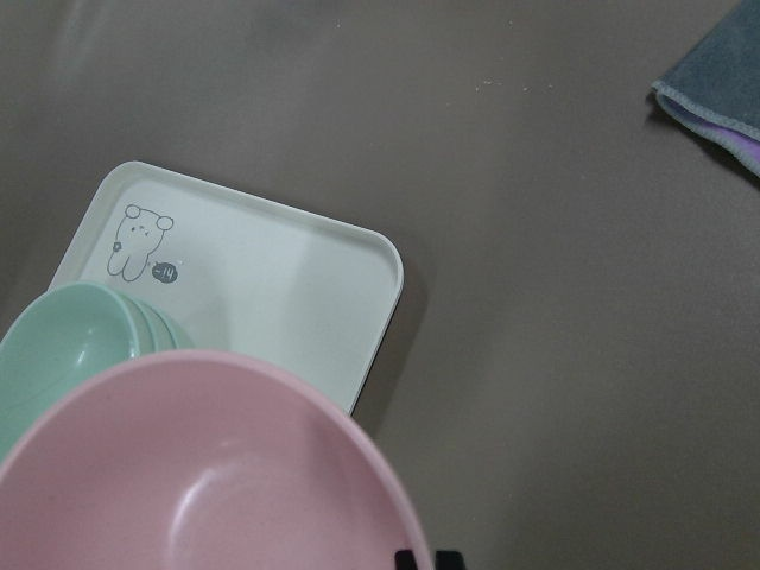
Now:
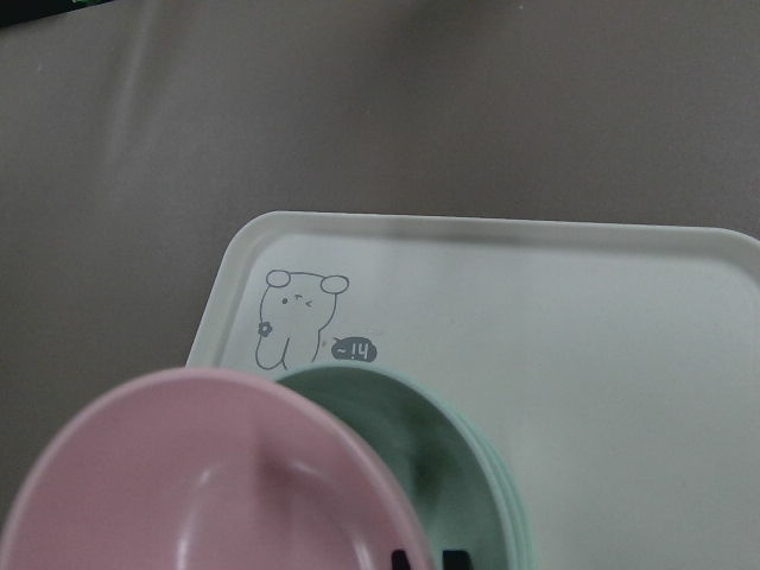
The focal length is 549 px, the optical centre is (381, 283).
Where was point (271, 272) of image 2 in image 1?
[129, 206]
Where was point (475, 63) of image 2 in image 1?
[294, 67]
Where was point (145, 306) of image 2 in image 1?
[49, 215]
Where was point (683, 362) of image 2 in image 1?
[335, 315]
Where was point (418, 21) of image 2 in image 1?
[269, 20]
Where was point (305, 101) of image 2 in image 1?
[181, 72]
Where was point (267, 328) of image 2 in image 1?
[119, 246]
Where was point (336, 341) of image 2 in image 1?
[156, 264]
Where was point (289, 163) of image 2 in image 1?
[159, 122]
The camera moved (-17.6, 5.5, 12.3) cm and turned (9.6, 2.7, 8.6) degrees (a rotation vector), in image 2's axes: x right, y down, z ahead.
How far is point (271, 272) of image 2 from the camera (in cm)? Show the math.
In image 1: (129, 206)
Lens distortion: small
With the camera's turn undone = (129, 206) rotated by (-9.6, -2.7, -8.6) degrees = (96, 339)
Shift in x = 96 - 271 = -175 px
Pixels from centre = 96 - 381 = -285 px
Depth = (focal length × move right - pixels from centre × move ahead) / shift = (549 × (-17.6) - (-285) × 12.3) / (-175) = (-9662.4 - (-3505.5)) / (-175) = -6156.9 / (-175) = 35.2 cm
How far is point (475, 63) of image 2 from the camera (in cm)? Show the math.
In image 1: (294, 67)
Lens distortion: small
With the camera's turn undone = (294, 67) rotated by (-9.6, -2.7, -8.6) degrees = (249, 182)
Shift in x = 249 - 475 = -226 px
Pixels from centre = 249 - 381 = -132 px
Depth = (focal length × move right - pixels from centre × move ahead) / shift = (549 × (-17.6) - (-132) × 12.3) / (-226) = (-9662.4 - (-1623.6)) / (-226) = -8038.8 / (-226) = 35.6 cm
